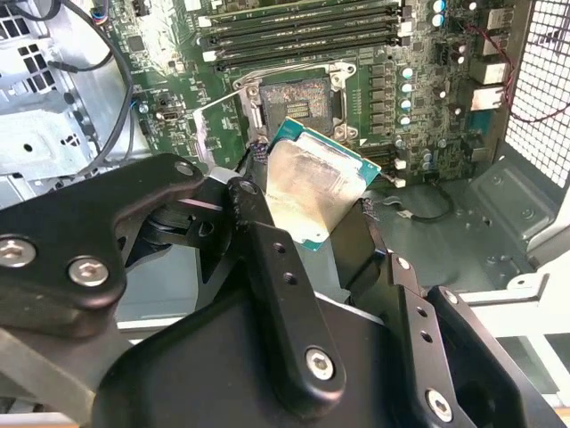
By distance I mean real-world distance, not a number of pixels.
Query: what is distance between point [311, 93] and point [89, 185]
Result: 24.6 centimetres
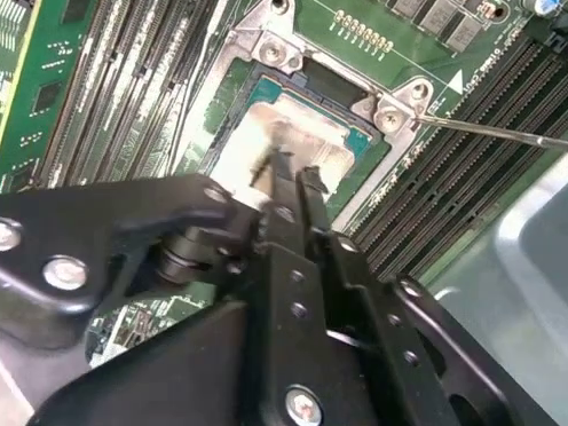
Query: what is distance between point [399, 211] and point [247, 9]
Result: 9.5 centimetres
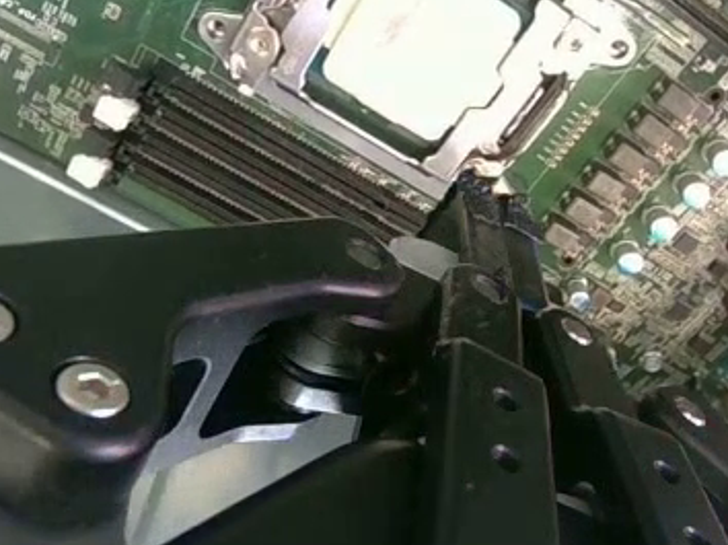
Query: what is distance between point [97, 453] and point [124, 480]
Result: 0.5 centimetres
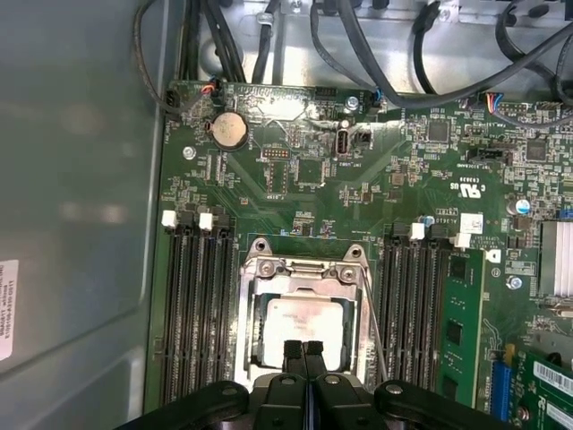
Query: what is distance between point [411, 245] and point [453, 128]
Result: 7.4 centimetres
